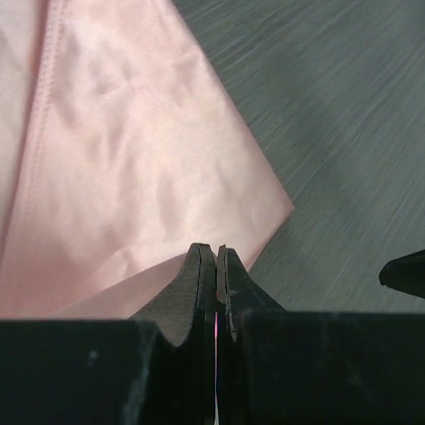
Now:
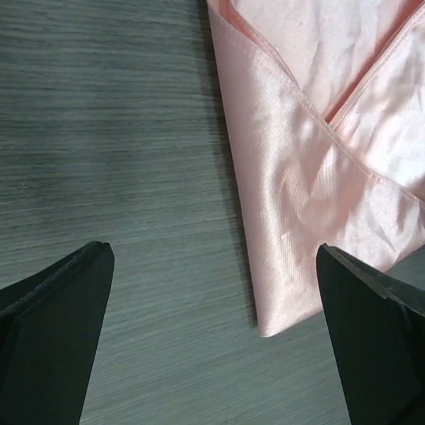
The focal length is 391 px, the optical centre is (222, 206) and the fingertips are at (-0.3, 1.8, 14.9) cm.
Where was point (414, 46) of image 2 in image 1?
[85, 33]
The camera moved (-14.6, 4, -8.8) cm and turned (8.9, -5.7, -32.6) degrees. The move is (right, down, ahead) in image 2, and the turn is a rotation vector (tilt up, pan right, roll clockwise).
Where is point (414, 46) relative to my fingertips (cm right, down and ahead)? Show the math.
In image 1: (85, 33)
Lens distortion: small
Corrected for the turn = (85, 33) rotated by (-8.9, 5.7, 32.6) degrees = (221, 69)
Parallax in x = 221 - 414 = -193 px
Pixels from centre = 221 - 222 = -1 px
Depth = (focal length * move right - pixels from centre * move ahead) / parallax = (391 * (-14.6) - (-1) * (-8.8)) / (-193) = (-5708.6 - 8.8) / (-193) = -5717.4 / (-193) = 29.6 cm
Right of the camera ~ 14.7 cm
Down from the camera ~ -12.3 cm
Offset = (right, down, depth) - fingertips = (14.7, -12.3, 29.6) - (-0.3, 1.8, 14.9) = (15.0, -14.1, 14.7) cm
Between the fingers? no
